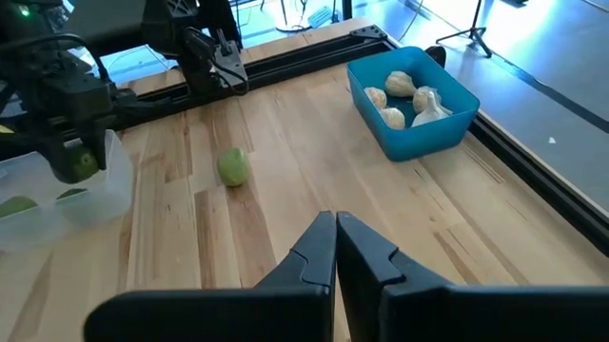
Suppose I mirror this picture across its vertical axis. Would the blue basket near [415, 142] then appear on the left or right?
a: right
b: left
b
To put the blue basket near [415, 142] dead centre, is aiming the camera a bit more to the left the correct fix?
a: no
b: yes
a
